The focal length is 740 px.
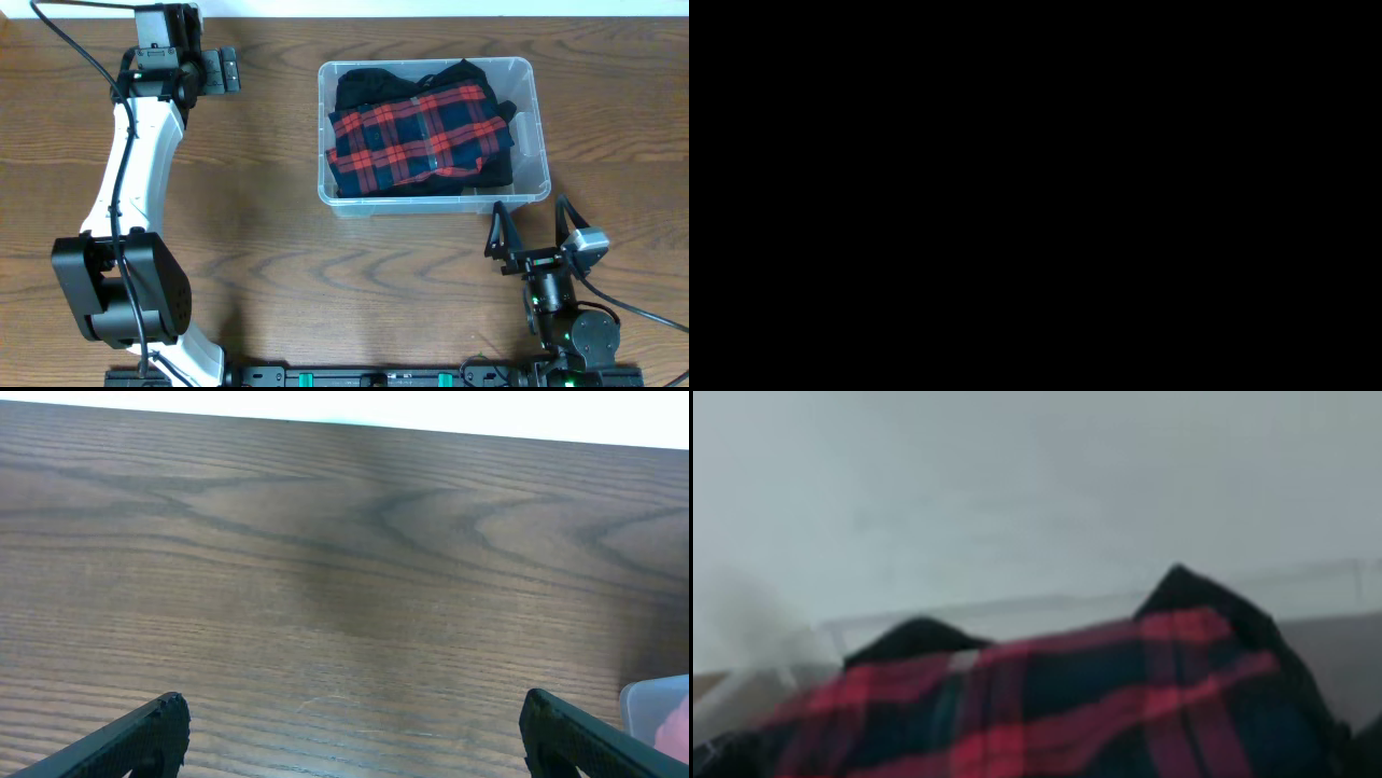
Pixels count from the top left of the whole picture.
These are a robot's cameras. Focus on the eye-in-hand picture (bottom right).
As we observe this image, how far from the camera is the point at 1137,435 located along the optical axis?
1.922 ft

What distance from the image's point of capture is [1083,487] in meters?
0.620

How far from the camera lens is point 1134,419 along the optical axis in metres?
0.581

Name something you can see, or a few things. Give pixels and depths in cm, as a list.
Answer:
- white wall (1204,396): 55.7 cm
- plaid garment (1048,758): 27.4 cm

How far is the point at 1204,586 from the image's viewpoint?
384 millimetres

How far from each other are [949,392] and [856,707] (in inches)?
13.70

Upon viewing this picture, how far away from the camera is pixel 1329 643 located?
38.5cm

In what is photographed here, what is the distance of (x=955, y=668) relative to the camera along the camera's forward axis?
34.7cm

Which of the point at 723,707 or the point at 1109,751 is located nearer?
the point at 1109,751

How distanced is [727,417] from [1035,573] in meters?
0.319

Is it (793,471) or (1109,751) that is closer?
(1109,751)

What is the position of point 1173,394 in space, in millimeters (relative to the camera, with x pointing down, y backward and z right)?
(-150, -564, 108)

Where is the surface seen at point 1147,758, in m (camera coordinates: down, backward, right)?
(0.058, -0.247, 0.038)

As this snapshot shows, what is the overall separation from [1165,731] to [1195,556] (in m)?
0.382

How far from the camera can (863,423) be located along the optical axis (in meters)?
0.662

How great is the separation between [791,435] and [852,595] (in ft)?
0.532

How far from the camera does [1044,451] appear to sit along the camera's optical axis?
617 mm

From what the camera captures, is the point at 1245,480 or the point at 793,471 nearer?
the point at 1245,480
